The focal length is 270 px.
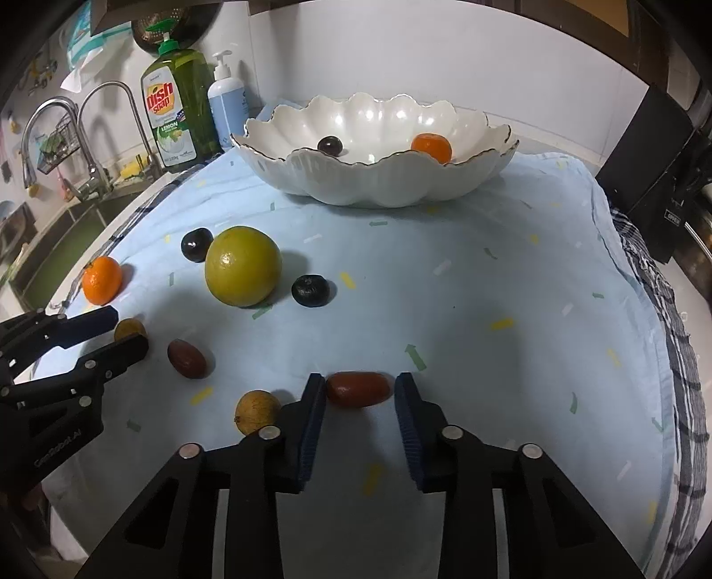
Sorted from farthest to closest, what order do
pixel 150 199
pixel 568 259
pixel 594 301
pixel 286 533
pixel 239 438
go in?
1. pixel 150 199
2. pixel 568 259
3. pixel 594 301
4. pixel 239 438
5. pixel 286 533

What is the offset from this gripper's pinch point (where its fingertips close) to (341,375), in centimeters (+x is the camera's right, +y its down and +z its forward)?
(-0.9, -0.6, -0.8)

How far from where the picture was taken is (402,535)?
8.4cm

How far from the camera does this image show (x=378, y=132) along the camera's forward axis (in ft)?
1.046

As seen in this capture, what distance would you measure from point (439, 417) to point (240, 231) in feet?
0.443

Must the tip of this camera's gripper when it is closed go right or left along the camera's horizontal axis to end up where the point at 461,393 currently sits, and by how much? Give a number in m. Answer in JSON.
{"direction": "right", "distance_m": 0.048}

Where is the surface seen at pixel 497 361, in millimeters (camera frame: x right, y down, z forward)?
(73, 29, 131)

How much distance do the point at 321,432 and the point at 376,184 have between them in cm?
14.8

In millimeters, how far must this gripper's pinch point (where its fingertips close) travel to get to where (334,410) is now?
19

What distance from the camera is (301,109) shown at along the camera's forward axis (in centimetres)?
29.1

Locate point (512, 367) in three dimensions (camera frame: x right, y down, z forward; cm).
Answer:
(8.1, 3.2, 12.8)

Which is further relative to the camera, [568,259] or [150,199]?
[150,199]

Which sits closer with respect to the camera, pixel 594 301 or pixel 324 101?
pixel 594 301

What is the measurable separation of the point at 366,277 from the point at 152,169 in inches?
20.05

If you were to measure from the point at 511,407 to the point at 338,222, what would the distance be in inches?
6.95

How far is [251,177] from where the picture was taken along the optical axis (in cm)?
27.7

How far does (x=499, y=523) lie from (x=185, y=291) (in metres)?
0.235

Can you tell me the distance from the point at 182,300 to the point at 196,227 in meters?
0.095

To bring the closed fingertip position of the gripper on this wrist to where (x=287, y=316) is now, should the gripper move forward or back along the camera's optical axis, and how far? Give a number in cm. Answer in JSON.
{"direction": "forward", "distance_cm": 2.6}

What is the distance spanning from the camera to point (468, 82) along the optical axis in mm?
270

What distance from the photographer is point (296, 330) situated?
14.9 cm

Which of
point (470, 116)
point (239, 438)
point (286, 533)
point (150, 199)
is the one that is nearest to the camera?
point (286, 533)

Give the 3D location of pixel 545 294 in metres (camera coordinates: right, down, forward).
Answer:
(0.128, -0.009, 0.158)

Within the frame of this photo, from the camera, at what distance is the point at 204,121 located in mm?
307

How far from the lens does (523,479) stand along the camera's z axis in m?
0.053

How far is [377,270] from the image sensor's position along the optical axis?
0.575 feet

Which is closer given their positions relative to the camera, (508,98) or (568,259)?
(568,259)
